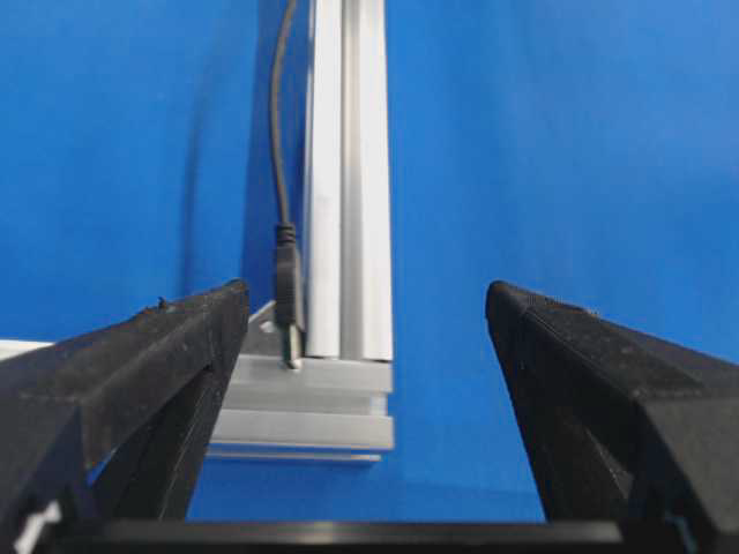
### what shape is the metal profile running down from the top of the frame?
It's a long, straight bar with a groove running along its length.

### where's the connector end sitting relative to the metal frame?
It's right next to the upright bar, with its tip by the crosspiece at the bottom.

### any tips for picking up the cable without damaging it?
Grip it by the rigid connector body with light force and don't yank on the thin cord.

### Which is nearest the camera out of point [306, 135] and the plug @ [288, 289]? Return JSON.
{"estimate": "plug @ [288, 289]"}

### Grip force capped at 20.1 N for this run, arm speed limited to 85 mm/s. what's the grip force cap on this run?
The grip force is capped at 20.1 N.

